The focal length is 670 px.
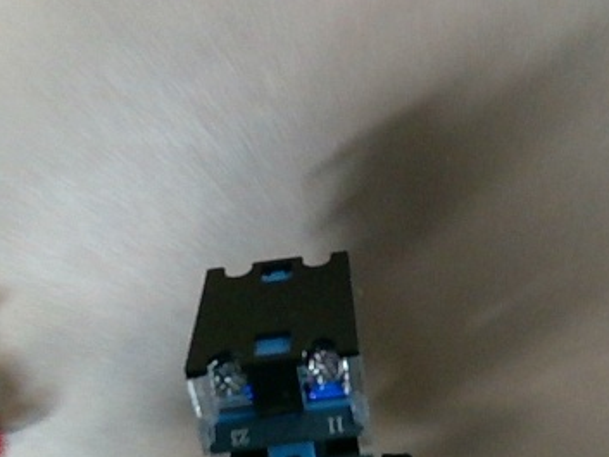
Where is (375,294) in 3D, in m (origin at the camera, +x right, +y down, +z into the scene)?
(0.018, 0.017, 0.168)

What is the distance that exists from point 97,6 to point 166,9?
0.053ft

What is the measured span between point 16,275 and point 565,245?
0.15 m

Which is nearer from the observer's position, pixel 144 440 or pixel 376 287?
pixel 376 287

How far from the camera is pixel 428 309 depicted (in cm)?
16.7

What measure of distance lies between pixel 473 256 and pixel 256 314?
0.06m

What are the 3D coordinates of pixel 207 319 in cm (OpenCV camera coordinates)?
(-1.8, 1.7, 12.6)

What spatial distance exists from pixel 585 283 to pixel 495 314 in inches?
0.90

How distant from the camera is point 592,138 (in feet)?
0.45

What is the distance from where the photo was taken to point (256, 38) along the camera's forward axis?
145 mm

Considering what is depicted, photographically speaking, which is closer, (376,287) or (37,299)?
(376,287)

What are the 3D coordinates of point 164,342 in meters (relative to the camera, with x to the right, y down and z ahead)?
(-0.039, 0.033, 0.194)

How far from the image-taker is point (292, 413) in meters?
0.12

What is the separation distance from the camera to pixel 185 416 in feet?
0.68

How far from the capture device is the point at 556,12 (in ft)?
0.42

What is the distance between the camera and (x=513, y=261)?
155 mm

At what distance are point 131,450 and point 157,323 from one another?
0.06 metres

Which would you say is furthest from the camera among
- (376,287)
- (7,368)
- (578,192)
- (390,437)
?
(7,368)

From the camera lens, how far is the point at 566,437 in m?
0.17

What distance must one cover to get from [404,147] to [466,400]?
7.4cm

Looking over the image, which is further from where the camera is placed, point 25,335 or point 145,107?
point 25,335

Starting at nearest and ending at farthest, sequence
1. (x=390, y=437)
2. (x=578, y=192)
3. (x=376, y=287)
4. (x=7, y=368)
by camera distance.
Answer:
1. (x=578, y=192)
2. (x=376, y=287)
3. (x=390, y=437)
4. (x=7, y=368)

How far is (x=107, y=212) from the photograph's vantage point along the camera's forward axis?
0.18 meters
